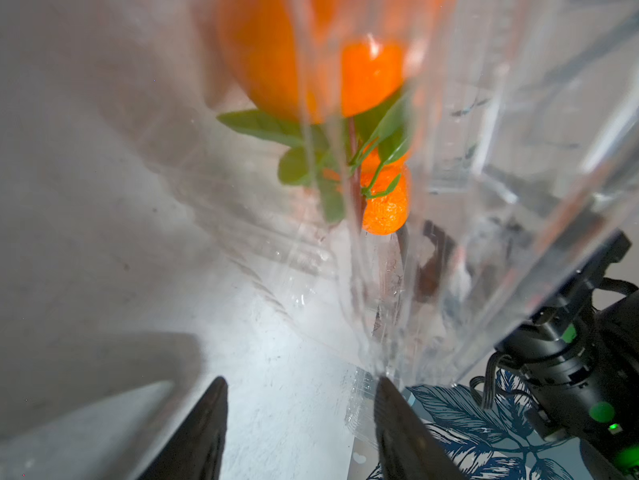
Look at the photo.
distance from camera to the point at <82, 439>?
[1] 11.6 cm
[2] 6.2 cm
[2]
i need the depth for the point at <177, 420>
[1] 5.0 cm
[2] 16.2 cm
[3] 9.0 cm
[3]
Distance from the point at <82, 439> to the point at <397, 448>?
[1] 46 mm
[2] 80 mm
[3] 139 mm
[2]
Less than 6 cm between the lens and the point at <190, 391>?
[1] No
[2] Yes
[1]
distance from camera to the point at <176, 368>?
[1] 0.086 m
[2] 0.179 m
[1]
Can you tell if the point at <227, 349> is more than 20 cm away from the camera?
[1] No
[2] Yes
[1]
